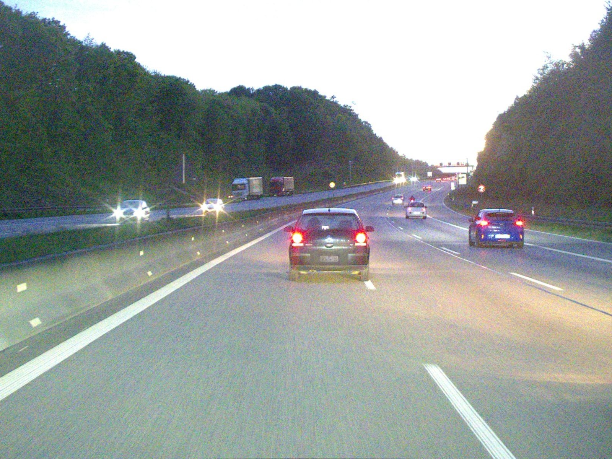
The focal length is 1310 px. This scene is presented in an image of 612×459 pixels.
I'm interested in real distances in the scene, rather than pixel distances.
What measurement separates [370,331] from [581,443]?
7.41m

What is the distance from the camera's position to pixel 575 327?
16.7 m

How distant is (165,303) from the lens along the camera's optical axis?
63.7ft

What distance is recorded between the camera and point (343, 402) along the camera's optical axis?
10.2m

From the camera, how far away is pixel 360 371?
12.0m

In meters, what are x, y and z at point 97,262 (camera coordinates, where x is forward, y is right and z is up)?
(19.38, -3.09, -0.48)

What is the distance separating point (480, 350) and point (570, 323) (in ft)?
12.4

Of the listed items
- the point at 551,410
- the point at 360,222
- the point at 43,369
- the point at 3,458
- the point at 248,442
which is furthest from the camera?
the point at 360,222

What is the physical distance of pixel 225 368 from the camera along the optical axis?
478 inches

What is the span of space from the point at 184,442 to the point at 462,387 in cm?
331

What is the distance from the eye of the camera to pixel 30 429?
8705 mm

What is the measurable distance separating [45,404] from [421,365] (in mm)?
4022

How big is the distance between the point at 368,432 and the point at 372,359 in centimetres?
402

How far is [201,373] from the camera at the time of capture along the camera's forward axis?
11.7 meters

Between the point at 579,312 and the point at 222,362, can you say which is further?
the point at 579,312

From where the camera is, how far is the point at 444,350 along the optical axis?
45.4ft

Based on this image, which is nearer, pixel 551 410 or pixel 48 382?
pixel 551 410

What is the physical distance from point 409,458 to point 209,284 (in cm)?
1618

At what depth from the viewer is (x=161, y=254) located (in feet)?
88.0

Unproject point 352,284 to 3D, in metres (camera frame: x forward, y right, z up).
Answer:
(24.56, 0.87, -1.02)

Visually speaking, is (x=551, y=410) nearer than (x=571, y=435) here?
No

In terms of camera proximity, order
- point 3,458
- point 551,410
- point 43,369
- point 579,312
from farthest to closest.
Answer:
point 579,312
point 43,369
point 551,410
point 3,458

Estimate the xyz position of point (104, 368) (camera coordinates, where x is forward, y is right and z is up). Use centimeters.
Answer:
(1189, -183, -126)
